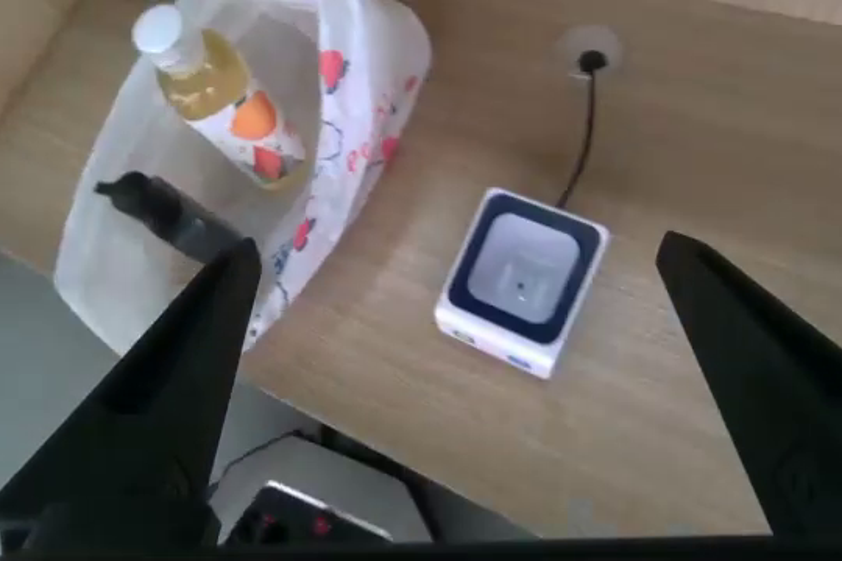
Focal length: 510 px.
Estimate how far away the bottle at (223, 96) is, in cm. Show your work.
Real size ≈ 5.9 cm
Edges: (194, 126), (249, 71)
Size in pixels = √((249 − 194)² + (126 − 71)²) = 78 px
Depth = focal length × real size ÷ size in pixels = 510 × 5.9 ÷ 78 = 38.6 cm
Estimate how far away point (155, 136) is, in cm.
42.4
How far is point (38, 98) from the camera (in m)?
0.601
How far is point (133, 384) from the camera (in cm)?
7.8
